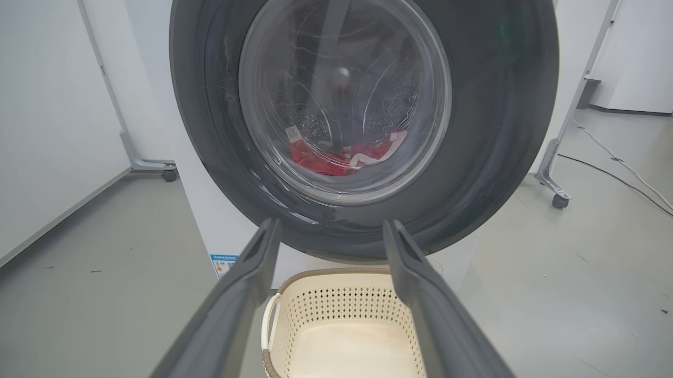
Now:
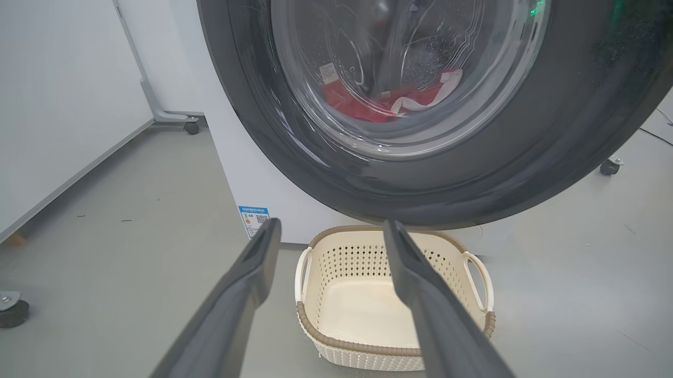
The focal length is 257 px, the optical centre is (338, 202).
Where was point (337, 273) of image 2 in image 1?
[309, 317]
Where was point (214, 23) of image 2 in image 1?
[189, 97]
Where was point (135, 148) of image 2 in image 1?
[110, 196]
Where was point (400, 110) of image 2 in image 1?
[358, 164]
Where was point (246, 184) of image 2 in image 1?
[218, 233]
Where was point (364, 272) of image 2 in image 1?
[335, 315]
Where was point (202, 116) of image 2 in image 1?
[180, 164]
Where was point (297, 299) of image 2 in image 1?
[264, 347]
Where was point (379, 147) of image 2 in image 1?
[339, 195]
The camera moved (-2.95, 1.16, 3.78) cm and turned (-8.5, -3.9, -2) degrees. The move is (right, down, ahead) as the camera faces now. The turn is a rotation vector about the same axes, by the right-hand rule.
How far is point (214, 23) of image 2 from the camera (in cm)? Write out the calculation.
In image 1: (189, 97)
Lens distortion: too large to triangulate
Depth by eye: about 30.2 cm
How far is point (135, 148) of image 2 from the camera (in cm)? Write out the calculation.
In image 1: (110, 196)
Lens distortion: too large to triangulate
Depth by eye: about 105.4 cm
